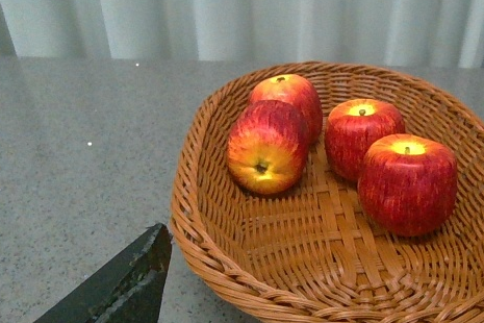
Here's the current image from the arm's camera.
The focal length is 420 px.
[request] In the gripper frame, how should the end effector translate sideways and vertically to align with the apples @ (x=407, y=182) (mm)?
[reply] Right by 61 mm, then down by 89 mm.
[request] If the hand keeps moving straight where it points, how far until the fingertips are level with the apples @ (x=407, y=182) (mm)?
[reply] 144 mm.
